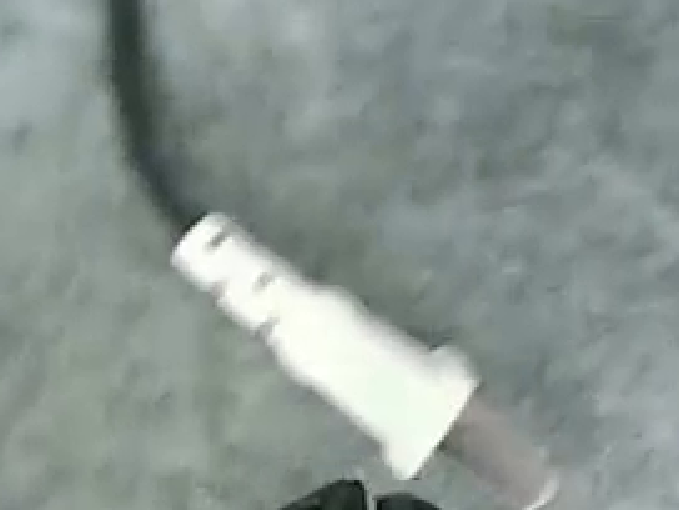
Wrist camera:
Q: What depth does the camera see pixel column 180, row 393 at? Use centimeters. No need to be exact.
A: 15
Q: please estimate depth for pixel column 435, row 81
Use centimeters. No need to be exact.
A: 15
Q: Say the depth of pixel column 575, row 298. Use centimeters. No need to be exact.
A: 15
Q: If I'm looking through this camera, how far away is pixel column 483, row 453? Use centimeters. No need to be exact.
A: 16
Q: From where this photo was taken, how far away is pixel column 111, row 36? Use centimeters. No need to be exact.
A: 14
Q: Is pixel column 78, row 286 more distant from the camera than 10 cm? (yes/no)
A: yes
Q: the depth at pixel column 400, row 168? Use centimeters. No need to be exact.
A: 15
